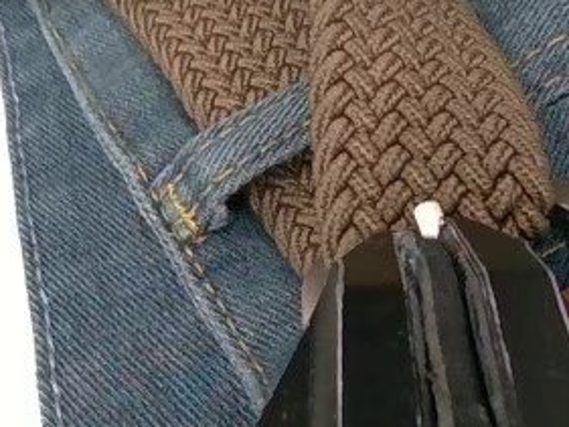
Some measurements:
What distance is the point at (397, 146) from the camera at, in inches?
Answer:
Roughly 4.1 inches.
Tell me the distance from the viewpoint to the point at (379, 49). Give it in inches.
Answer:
Roughly 4.5 inches.
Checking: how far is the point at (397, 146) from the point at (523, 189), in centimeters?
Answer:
Roughly 1.7 centimeters.
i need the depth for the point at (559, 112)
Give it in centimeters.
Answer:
Roughly 11.9 centimeters.
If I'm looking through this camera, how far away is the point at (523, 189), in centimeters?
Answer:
Roughly 10.1 centimeters.
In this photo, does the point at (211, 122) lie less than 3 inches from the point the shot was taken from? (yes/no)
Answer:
No.
